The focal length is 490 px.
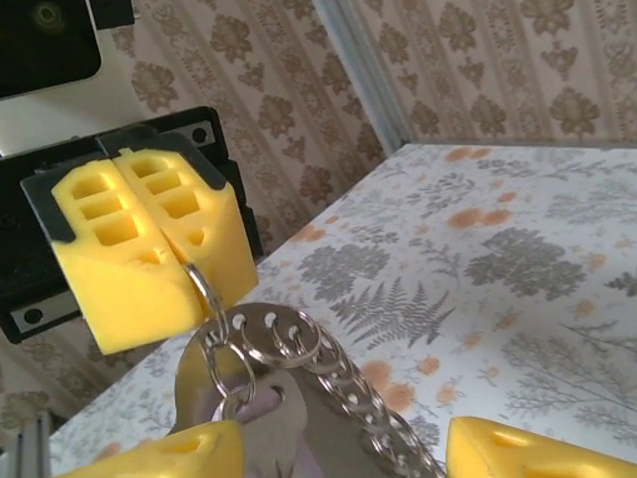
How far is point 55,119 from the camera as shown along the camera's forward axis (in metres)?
0.173

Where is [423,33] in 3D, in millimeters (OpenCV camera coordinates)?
(157, -307, 731)

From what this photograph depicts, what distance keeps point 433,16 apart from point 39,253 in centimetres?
66.7

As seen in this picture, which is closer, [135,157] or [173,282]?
[173,282]

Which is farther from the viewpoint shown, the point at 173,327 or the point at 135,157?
the point at 135,157

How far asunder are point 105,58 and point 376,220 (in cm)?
54.2

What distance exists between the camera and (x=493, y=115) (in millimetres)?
721

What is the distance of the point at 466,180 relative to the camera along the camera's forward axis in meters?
0.650

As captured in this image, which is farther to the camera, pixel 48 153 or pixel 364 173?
pixel 364 173

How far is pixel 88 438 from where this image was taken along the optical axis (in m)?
0.602

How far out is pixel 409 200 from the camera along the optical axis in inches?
26.92

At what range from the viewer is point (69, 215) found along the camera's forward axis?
0.135 meters

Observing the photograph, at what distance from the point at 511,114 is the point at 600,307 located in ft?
1.295

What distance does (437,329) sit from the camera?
45.2 centimetres

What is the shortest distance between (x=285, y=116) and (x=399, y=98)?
0.209 m

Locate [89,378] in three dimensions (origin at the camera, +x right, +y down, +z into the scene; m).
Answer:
(-0.345, 0.210, 0.740)

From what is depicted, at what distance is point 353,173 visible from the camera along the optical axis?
91.0 centimetres
